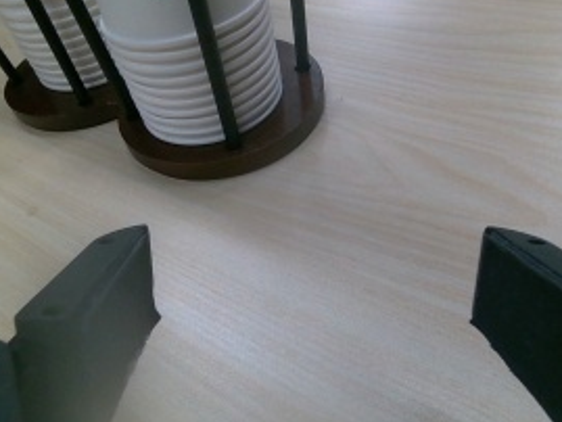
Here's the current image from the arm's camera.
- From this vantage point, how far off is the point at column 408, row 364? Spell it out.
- one hundred forty-two millimetres
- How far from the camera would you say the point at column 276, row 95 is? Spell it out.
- two hundred eighteen millimetres
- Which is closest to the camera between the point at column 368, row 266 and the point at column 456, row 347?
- the point at column 456, row 347
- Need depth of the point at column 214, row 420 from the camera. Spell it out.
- one hundred forty millimetres
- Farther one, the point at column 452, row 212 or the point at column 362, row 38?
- the point at column 362, row 38
